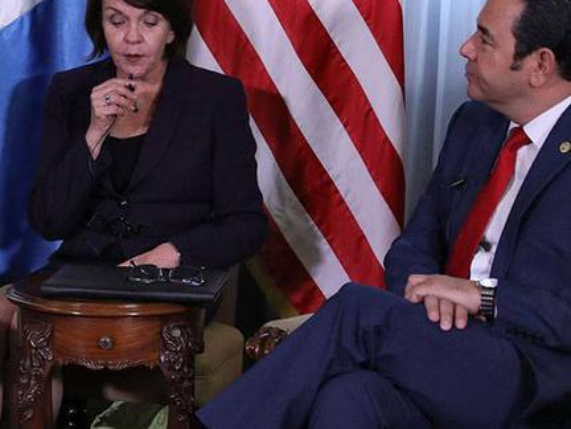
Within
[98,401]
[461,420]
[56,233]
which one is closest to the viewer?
[461,420]

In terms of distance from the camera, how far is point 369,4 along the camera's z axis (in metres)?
4.01

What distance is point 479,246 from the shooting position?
320cm

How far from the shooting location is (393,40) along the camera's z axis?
4015 mm

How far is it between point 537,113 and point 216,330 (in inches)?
37.5

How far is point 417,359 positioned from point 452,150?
59 centimetres

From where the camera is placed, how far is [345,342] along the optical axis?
2.98 metres

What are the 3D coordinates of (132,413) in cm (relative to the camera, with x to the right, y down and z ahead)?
(-42, 55, 427)

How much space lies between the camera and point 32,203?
3.57 metres

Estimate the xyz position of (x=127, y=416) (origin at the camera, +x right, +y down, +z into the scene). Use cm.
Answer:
(-43, 56, 428)

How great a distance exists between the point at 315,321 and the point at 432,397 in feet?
0.86

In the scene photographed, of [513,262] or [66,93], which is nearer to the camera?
[513,262]

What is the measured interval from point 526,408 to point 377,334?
0.31 metres

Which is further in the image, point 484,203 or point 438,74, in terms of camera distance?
point 438,74

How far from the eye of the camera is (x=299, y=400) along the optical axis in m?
2.93

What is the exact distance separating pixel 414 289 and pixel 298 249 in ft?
3.61

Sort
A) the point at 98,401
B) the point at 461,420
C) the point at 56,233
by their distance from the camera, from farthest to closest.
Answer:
1. the point at 98,401
2. the point at 56,233
3. the point at 461,420

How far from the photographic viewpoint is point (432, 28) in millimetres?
4464

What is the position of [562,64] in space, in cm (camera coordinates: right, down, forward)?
(54, -29, 311)

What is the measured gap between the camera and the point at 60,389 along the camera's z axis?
139 inches

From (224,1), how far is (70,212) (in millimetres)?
823

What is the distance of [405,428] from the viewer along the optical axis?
2936 millimetres

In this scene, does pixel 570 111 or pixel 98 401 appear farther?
pixel 98 401
